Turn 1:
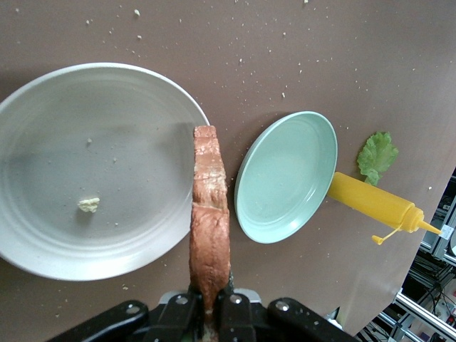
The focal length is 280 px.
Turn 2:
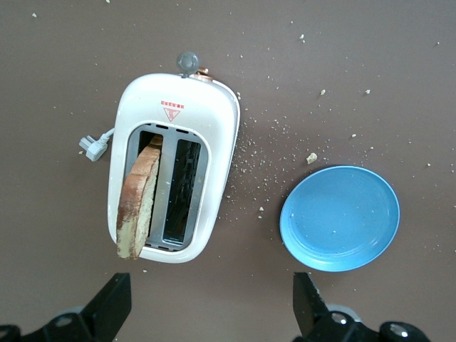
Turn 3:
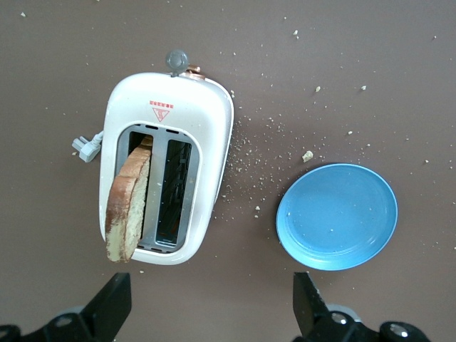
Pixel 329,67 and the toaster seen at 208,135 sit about 24.0 cm from each other.
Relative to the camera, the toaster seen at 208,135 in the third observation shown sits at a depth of 28.0 cm.
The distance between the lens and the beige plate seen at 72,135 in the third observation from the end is 22.4 cm.
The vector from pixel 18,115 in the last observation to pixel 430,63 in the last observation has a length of 63.9 cm.
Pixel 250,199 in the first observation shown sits 38.9 cm from the camera.
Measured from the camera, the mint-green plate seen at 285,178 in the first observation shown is 42.3 cm away.
